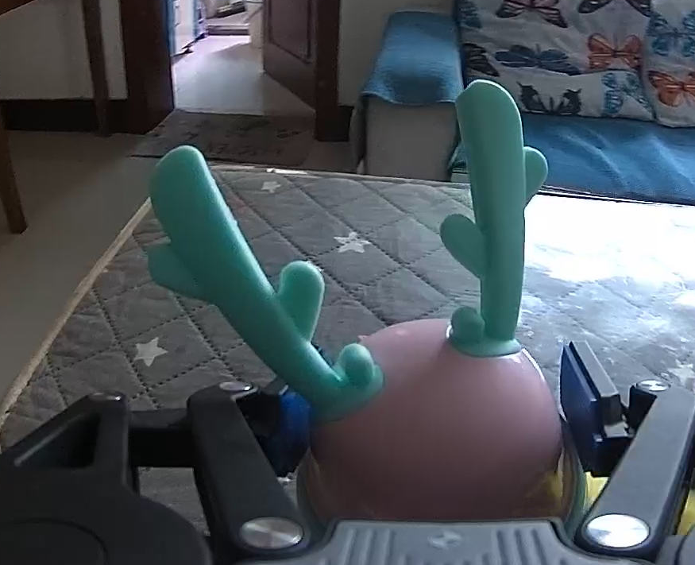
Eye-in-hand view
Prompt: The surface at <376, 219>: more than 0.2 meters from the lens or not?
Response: yep

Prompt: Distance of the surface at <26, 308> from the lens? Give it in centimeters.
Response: around 146.1 centimeters

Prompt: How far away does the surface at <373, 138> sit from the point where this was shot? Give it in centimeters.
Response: around 127.5 centimeters

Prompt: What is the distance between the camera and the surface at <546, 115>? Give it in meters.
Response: around 1.577 meters

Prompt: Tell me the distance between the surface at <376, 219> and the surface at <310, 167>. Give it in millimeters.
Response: around 1600 millimeters

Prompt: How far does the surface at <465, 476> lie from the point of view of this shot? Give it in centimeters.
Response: around 10.2 centimeters

